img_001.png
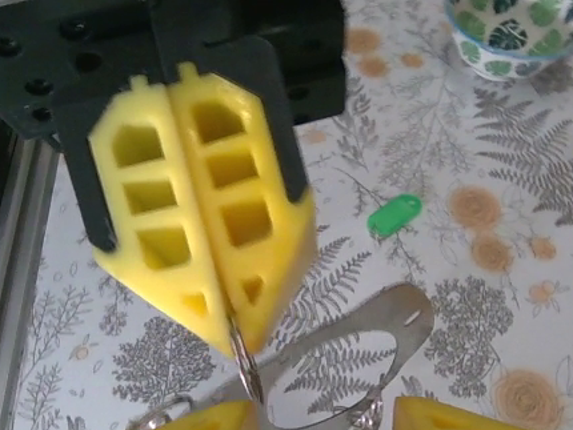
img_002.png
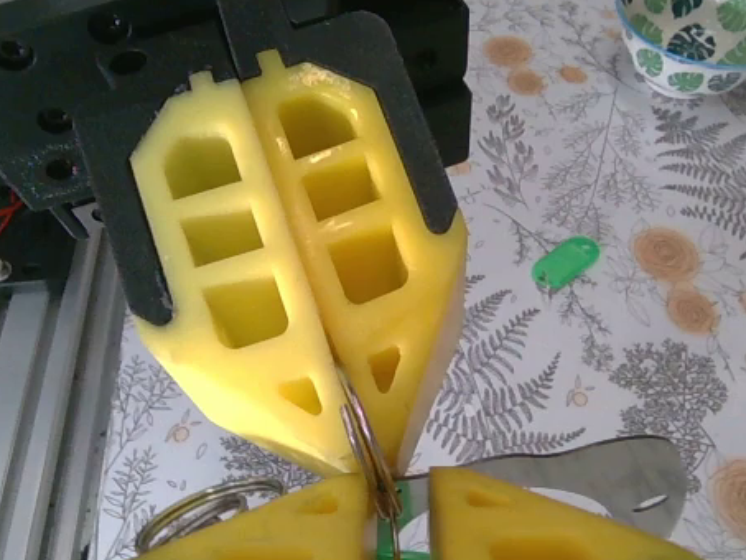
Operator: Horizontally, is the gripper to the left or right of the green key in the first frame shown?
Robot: left
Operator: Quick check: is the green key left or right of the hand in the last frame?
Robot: right
